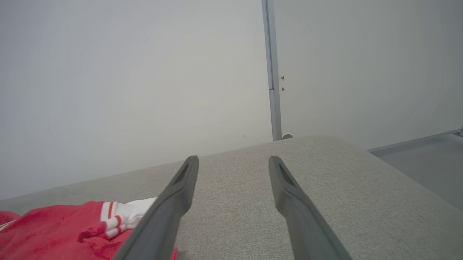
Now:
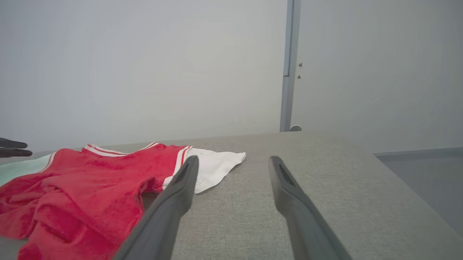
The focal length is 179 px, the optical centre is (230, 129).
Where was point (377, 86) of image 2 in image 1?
[354, 89]
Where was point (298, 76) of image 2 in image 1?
[282, 88]
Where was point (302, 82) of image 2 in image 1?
[287, 93]
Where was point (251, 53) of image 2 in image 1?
[237, 72]
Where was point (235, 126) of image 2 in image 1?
[229, 142]
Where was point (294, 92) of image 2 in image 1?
[281, 103]
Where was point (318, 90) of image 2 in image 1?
[303, 99]
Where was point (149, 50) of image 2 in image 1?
[139, 78]
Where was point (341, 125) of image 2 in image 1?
[328, 129]
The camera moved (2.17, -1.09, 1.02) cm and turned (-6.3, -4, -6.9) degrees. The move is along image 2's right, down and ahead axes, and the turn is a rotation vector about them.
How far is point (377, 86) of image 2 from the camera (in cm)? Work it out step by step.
In image 1: (354, 89)
Lens distortion: small
With the camera's turn undone = (354, 89) rotated by (6.3, 4, 6.9) degrees = (383, 82)
Disparity in x = 383 - 377 = 6 px, too small to triangulate
Depth ~ 55.0 cm
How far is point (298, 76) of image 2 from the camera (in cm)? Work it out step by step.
In image 1: (282, 88)
Lens distortion: small
With the camera's turn undone = (282, 88) rotated by (6.3, 4, 6.9) degrees = (304, 73)
Disparity in x = 304 - 298 = 6 px, too small to triangulate
Depth ~ 53.6 cm
